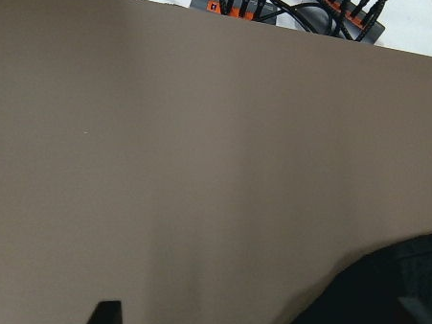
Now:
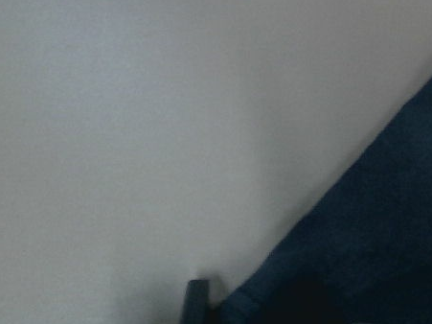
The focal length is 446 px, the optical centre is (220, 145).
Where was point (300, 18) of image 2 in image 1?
[231, 272]
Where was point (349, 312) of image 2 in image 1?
out of view
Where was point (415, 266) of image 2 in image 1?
out of view
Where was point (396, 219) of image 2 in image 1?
out of view
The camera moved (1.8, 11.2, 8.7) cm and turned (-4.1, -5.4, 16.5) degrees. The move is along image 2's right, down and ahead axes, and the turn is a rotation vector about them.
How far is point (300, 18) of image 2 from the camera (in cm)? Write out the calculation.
Match in image 1: (231, 272)
Lens distortion: small
With the camera's turn undone = (231, 272) rotated by (4.1, 5.4, -16.5) degrees = (303, 225)
Parallax in y = 225 − 18 = 207 px
Pixels from centre = 225 − 145 = 80 px
Depth = (focal length × move down − pixels from centre × move ahead) / parallax = (446 × 11.2 − 80 × 8.7) / 207 = (4995.2 − 696) / 207 = 4299.2 / 207 = 20.8 cm
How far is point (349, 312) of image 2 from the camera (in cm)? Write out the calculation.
Match in image 1: out of view, so can't triangulate
Depth ≈ 16.7 cm
